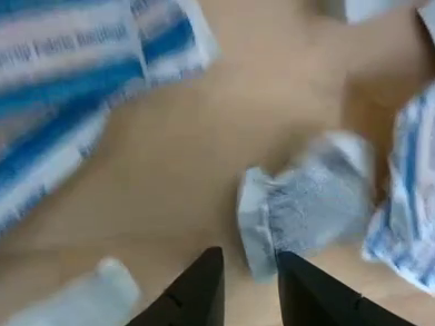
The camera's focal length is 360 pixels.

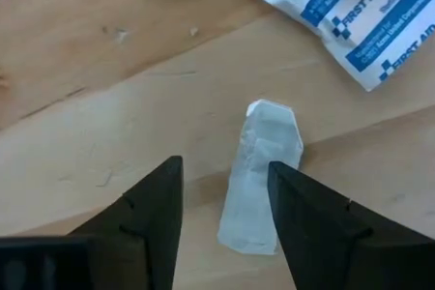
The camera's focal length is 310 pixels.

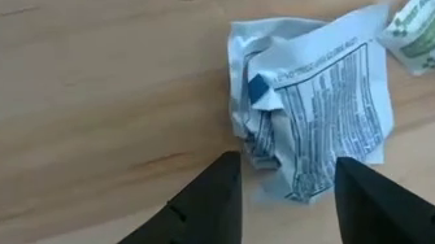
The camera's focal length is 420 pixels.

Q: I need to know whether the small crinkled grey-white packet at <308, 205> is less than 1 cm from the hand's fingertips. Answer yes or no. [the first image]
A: No
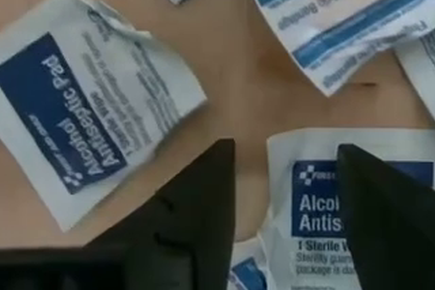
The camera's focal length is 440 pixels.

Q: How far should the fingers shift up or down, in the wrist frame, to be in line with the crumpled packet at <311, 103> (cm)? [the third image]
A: Up by 1.9 cm
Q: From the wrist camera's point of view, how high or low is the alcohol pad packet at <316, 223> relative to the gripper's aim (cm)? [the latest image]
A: Down by 1.3 cm
